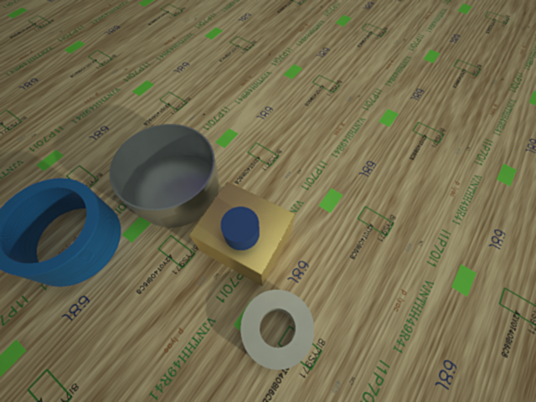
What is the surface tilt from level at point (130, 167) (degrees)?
86 deg
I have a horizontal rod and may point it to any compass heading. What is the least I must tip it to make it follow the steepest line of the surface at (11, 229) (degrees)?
90 deg
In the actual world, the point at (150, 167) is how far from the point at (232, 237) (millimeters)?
175 mm
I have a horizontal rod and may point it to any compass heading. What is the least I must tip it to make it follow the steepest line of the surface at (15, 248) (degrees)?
90 deg
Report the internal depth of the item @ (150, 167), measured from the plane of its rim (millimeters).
49 mm
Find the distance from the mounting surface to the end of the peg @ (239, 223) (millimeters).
22 mm
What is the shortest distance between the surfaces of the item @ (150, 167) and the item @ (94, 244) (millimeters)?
18 mm
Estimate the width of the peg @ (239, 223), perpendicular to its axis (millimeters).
32 mm
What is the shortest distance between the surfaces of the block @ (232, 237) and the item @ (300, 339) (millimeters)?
9 mm
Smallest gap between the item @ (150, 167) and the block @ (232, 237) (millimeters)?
15 mm
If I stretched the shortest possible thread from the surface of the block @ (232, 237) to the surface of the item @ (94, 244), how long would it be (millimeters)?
88 mm
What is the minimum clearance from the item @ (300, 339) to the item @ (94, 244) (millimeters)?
152 mm
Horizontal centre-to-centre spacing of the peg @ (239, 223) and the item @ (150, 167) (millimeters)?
111 mm
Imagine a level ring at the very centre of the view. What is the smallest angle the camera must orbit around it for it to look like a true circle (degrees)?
27 deg
